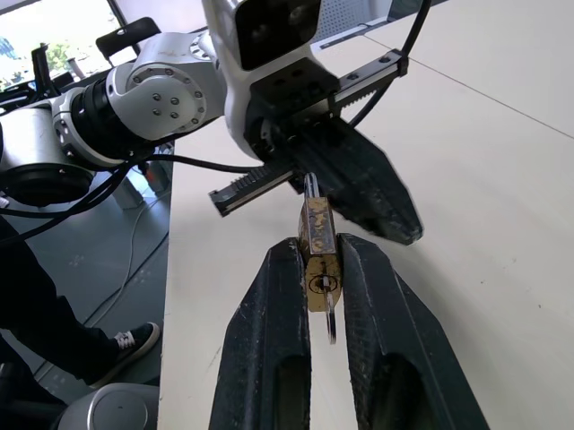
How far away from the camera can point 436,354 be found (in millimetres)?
61

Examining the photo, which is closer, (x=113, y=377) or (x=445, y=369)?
(x=445, y=369)

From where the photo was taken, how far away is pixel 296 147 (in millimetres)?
171

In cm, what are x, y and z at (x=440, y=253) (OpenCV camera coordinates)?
(11.7, 2.8, 26.0)

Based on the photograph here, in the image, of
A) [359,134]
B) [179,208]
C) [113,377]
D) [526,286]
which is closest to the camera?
[359,134]

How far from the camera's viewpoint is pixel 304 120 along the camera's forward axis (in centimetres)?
16.9

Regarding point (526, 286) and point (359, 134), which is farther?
point (526, 286)

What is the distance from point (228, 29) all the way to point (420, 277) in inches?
7.89

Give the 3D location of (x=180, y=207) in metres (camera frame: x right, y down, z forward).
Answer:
(-0.119, -0.010, 0.413)

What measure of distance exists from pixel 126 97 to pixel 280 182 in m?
0.130

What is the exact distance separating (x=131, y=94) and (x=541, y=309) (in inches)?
11.37

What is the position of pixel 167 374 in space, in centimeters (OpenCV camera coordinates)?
(-8.5, 11.7, 26.0)

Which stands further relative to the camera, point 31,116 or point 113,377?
point 113,377

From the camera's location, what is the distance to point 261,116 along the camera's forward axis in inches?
6.88

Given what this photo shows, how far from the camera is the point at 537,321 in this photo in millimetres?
206

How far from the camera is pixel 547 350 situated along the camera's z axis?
0.193 m

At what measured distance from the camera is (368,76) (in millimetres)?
177

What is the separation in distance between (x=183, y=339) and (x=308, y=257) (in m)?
0.222

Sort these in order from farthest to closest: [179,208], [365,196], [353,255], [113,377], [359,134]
[113,377] → [179,208] → [359,134] → [365,196] → [353,255]

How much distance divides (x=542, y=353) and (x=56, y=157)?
33.5 cm

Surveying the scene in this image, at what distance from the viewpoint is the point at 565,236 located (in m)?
0.239

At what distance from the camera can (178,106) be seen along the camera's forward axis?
0.238 meters

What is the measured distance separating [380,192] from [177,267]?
25.5 centimetres
